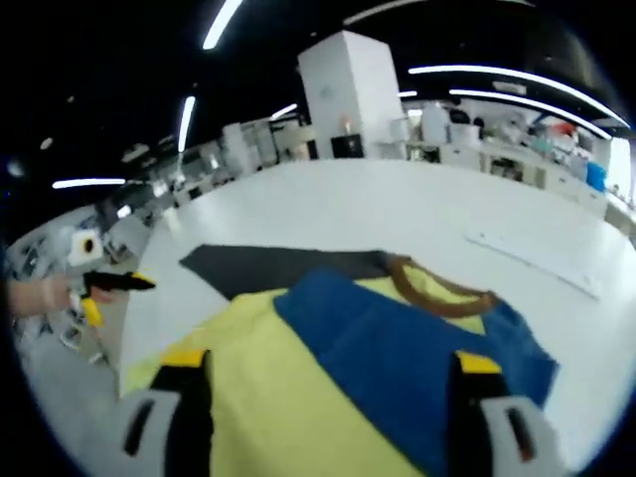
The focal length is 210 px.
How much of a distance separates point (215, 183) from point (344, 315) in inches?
230.08

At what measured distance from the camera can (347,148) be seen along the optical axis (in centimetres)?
229.6

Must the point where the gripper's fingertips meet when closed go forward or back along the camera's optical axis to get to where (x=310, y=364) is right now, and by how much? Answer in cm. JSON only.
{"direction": "forward", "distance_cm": 4.2}

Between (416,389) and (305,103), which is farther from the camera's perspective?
(305,103)

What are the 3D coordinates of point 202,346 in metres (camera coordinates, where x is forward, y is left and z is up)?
(0.194, 0.145, -0.104)

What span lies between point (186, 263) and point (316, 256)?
0.31 metres

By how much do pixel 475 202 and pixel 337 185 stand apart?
0.44m

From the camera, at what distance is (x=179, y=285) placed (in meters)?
0.32

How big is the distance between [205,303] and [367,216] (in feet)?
1.12

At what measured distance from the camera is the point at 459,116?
2567 mm

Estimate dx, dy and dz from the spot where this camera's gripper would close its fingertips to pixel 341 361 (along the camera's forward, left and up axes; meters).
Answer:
(0.039, -0.001, -0.037)

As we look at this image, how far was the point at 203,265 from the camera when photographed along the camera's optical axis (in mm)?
370

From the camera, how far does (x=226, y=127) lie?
438.6cm

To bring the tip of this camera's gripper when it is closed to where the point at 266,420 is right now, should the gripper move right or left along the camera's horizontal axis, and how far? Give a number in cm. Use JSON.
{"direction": "left", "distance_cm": 6.0}

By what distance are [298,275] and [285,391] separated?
0.536 ft

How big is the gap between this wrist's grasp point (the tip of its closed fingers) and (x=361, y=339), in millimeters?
62

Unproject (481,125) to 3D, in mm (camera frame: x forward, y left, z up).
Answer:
(3231, -3715, 3165)

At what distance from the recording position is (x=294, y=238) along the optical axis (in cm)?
39.3

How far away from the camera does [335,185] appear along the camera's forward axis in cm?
68.4

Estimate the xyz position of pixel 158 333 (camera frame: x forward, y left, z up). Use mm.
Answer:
(222, 254, -115)

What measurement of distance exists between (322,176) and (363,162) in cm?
30.9

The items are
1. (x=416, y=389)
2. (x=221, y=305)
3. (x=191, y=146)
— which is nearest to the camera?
(x=416, y=389)

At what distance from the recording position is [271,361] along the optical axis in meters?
0.18

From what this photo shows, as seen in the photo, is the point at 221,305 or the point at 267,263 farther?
the point at 267,263

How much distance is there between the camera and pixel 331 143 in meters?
2.44

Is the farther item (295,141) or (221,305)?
(295,141)

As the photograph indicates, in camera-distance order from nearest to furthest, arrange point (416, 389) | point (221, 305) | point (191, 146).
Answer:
point (416, 389)
point (221, 305)
point (191, 146)
